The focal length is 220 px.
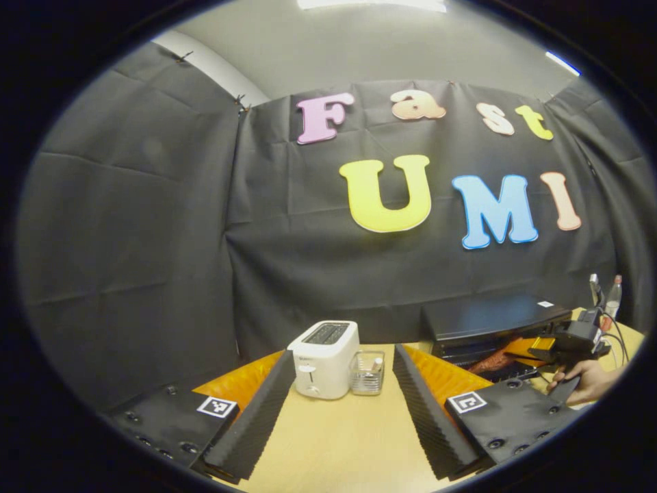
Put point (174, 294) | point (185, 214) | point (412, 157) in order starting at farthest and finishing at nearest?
point (412, 157) → point (185, 214) → point (174, 294)

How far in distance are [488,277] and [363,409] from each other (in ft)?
2.134

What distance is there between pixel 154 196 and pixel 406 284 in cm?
93.2

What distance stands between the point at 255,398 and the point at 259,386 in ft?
0.050

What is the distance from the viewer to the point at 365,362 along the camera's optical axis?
50.1 centimetres

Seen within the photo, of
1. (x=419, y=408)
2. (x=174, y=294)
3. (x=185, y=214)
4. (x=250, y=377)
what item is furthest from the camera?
(x=185, y=214)

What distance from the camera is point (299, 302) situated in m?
0.805

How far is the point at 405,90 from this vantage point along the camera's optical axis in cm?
81.7

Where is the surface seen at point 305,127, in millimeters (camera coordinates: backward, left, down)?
(-920, 117, -657)

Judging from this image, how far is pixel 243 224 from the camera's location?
2.753 feet

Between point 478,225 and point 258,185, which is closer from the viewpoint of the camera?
point 478,225

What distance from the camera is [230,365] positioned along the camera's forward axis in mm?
671

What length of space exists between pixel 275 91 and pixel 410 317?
2582 mm

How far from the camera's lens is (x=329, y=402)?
41.4 centimetres

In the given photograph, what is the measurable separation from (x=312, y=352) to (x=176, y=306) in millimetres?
472

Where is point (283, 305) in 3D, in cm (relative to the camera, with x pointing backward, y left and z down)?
(-82.3, 17.9, 26.4)

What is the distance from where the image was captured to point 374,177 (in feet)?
2.580

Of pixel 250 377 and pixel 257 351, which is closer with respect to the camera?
pixel 250 377

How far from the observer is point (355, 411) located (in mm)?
366

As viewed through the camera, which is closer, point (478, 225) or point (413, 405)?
point (413, 405)

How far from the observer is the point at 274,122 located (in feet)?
3.122

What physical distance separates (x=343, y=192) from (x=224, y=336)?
77.0 centimetres

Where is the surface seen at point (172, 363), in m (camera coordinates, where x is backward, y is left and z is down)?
(-0.464, 0.504, 0.418)
